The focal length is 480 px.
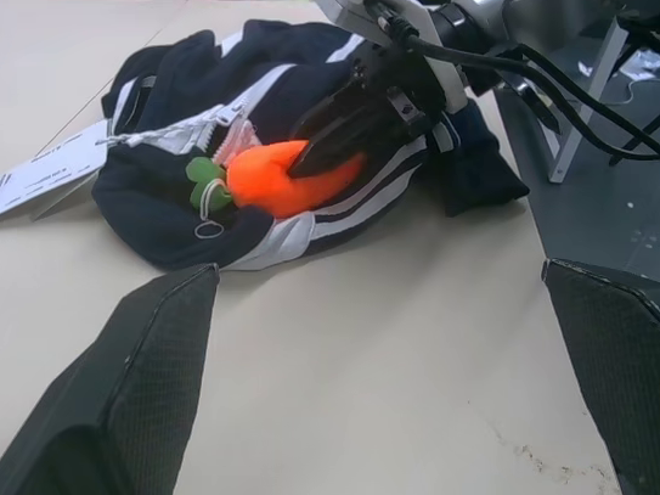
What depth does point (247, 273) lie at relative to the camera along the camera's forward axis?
0.276 m

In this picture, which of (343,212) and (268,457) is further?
(343,212)

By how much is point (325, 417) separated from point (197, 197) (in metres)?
0.154

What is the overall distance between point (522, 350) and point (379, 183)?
0.129 meters

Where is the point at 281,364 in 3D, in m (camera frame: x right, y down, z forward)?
(-0.024, 0.057, 0.234)

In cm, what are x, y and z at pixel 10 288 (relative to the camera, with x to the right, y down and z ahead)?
(-17.9, 2.3, 26.5)

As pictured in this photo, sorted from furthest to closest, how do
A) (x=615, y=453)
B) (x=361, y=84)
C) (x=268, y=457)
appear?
(x=361, y=84), (x=268, y=457), (x=615, y=453)

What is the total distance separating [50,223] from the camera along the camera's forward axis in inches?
11.94

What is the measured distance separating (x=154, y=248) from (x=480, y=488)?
209mm

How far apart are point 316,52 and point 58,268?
28.1cm

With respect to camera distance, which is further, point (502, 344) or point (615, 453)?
point (502, 344)

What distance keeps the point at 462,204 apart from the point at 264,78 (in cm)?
17.0

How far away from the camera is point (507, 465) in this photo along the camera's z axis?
0.200 meters

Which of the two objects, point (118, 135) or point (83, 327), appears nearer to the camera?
point (83, 327)

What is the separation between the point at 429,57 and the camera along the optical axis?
255 mm

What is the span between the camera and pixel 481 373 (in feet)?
0.759

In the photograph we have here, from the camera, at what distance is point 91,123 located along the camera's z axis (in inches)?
15.55

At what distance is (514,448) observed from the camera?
205 mm

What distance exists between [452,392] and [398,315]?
50 millimetres

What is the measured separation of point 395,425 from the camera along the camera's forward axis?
212 millimetres

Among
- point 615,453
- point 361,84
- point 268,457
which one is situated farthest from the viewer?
point 361,84

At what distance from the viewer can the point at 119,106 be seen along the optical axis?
0.373 metres

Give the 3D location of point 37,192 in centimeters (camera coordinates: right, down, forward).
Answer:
(-19.6, -3.7, 31.8)
